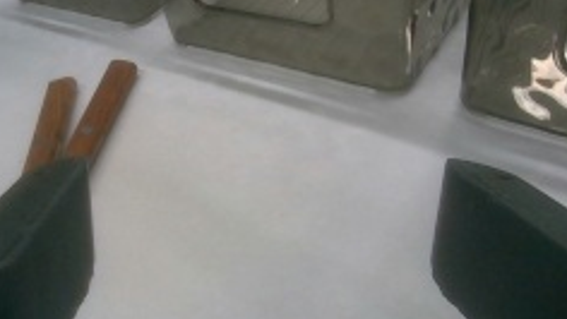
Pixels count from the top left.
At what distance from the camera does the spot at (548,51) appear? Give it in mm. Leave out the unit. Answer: 196
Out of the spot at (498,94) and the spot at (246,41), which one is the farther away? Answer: spot at (246,41)
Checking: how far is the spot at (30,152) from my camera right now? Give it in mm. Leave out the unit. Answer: 246
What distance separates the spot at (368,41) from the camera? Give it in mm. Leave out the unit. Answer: 235
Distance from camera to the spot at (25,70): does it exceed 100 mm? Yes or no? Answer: yes
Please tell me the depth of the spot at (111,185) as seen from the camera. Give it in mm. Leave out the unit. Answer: 238
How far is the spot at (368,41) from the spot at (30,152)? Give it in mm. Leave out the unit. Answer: 170
